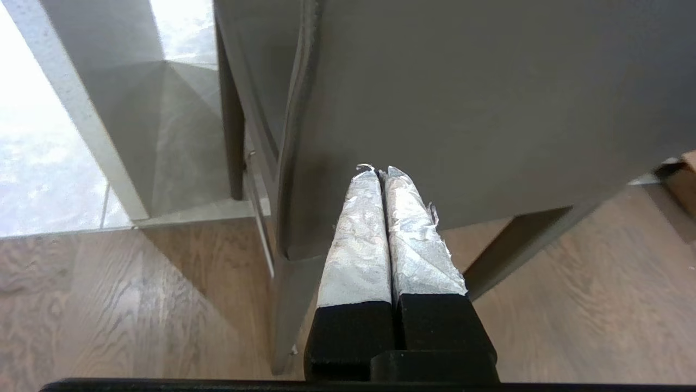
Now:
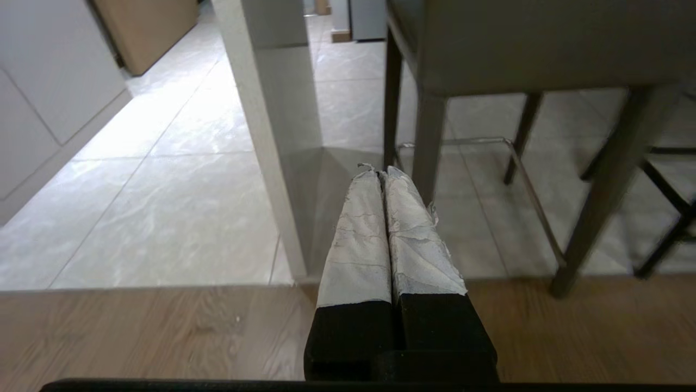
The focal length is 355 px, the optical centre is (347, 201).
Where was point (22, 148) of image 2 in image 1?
out of view
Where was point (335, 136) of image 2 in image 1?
[181, 49]
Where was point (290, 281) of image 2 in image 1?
[128, 224]
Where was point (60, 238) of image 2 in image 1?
out of view
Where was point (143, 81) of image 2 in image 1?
out of view
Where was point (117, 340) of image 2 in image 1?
out of view
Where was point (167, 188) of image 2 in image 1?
out of view
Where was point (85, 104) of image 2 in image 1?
out of view
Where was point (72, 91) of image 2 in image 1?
out of view
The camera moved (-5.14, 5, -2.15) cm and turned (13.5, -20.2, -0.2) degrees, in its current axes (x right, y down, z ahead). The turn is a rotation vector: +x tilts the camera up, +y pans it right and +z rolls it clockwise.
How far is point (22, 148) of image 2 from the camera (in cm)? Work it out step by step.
Match in image 1: out of view, so can't triangulate
Depth by eye ≈ 123.4 cm
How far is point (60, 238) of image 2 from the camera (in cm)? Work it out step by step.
Match in image 1: out of view, so can't triangulate
Depth by eye ≈ 110.5 cm
